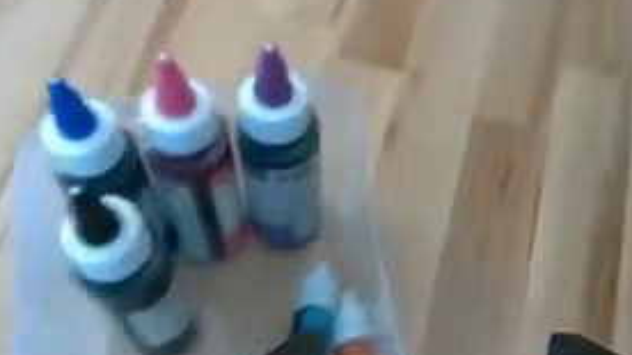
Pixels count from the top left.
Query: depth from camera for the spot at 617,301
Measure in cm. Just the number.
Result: 35.2
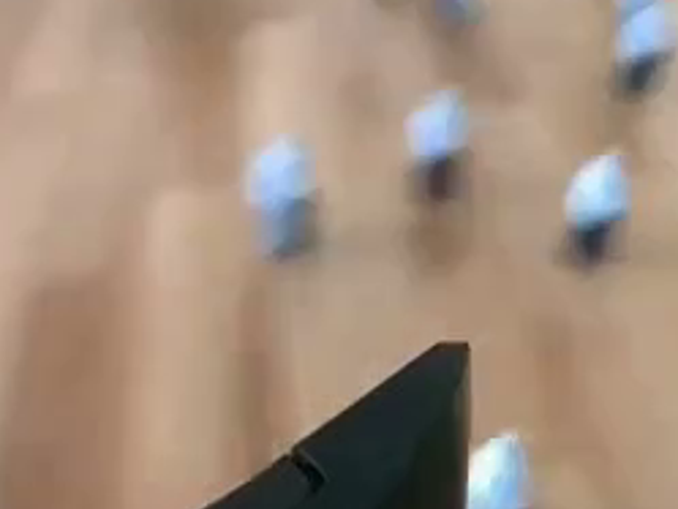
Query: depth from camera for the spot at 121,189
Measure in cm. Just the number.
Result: 41.0
